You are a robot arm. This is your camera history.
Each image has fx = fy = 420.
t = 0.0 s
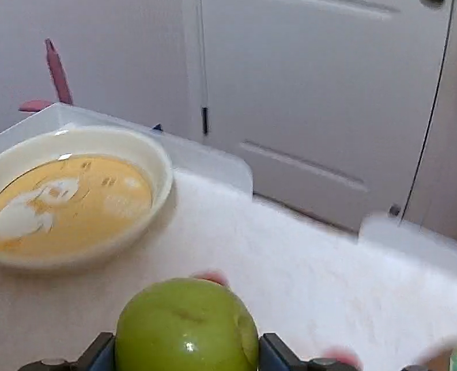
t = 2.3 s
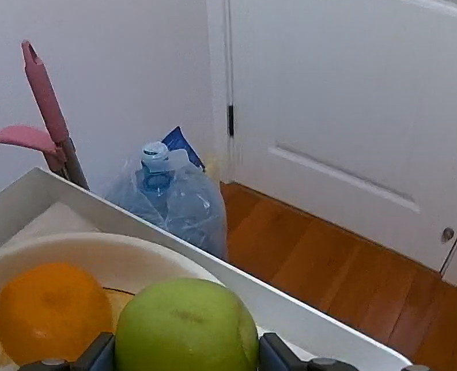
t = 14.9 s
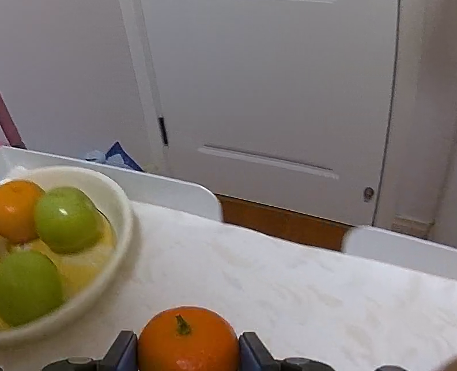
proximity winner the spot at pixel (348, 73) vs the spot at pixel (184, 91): The spot at pixel (348, 73)
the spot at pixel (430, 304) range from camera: 27.7 centimeters
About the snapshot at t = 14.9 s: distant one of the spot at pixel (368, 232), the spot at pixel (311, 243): The spot at pixel (311, 243)
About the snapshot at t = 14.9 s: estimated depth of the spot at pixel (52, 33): 103.2 centimeters
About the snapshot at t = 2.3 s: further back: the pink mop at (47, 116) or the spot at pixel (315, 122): The spot at pixel (315, 122)
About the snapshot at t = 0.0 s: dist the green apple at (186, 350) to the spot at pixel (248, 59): 131.3 centimeters
